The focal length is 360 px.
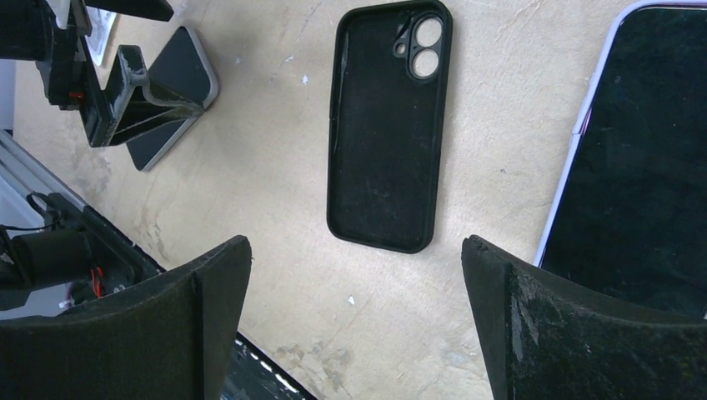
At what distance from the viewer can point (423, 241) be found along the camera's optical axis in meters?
0.227

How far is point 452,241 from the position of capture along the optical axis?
22.4 centimetres

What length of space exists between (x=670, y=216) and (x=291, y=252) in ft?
0.767

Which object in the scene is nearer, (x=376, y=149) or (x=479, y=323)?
(x=479, y=323)

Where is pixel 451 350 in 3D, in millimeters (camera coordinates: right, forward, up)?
(59, 232, -93)

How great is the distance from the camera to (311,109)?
10.33 inches

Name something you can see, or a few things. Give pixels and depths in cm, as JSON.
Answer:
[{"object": "matte black phone case", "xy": [388, 125], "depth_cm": 23.3}, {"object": "lilac-edged phone", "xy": [642, 150], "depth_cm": 16.3}]

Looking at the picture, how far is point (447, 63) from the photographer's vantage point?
209 millimetres

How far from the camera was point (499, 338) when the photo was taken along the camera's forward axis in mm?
111

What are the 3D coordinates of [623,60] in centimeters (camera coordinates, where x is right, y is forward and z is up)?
(12.0, 16.3, 6.6)

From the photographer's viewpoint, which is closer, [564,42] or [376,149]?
[564,42]

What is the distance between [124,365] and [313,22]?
9.61 inches

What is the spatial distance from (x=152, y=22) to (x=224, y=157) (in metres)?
0.156

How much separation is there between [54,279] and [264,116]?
1.018ft

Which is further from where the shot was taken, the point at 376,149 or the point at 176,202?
the point at 176,202

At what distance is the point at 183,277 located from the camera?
97mm

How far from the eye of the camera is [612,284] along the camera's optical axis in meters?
0.175

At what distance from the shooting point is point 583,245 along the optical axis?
18.0 centimetres
